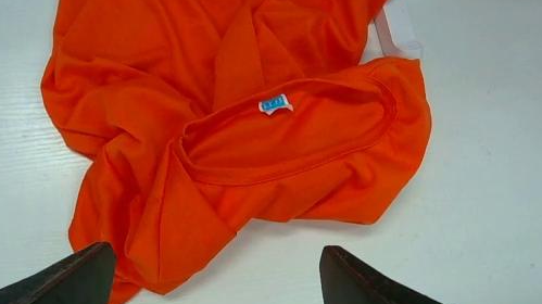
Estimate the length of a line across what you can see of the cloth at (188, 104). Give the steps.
True size ≈ 33.2 cm
Opposite edges: (59, 129), (416, 61)
Apparent size = √((416 − 59)² + (129 − 61)²) = 363 px
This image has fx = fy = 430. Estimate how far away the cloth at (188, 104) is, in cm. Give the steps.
Depth = focal length × true size / apparent size = 430 × 33.2 / 363 = 39.3 cm
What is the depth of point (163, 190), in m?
0.336
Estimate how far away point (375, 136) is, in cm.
37.8
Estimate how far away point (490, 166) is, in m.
0.459
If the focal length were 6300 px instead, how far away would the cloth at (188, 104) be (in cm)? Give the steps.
Depth = focal length × true size / apparent size = 6300 × 33.2 / 363 = 576.2 cm
